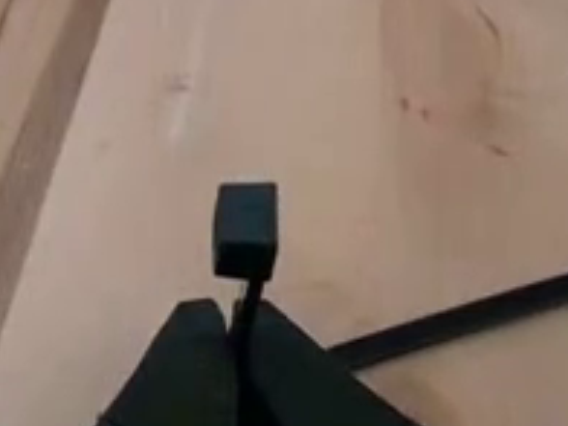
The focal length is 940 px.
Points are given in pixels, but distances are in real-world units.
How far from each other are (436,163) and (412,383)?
38 mm

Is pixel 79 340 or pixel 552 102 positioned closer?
pixel 79 340

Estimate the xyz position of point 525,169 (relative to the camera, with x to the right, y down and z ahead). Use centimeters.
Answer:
(3.4, -0.6, 14.2)

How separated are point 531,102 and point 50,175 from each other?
0.246ft

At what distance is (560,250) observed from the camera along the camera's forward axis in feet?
0.432

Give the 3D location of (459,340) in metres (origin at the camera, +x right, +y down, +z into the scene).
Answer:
(0.021, 0.016, 0.120)

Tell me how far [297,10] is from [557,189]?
2.14 inches

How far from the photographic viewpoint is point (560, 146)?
5.72 inches

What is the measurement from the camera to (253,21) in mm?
162

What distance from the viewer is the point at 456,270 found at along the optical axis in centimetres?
12.8

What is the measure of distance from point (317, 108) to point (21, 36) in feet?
0.171

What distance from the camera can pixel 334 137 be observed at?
0.470ft

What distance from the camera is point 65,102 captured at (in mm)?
145

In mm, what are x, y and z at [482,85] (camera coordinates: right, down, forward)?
(31, -20, 154)

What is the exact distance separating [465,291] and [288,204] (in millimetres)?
27

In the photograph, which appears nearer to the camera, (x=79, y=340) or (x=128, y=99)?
(x=79, y=340)

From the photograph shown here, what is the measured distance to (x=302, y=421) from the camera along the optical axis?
7.7 cm

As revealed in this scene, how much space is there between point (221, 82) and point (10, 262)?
47mm

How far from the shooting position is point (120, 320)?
4.65 inches

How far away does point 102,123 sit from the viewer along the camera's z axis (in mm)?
143
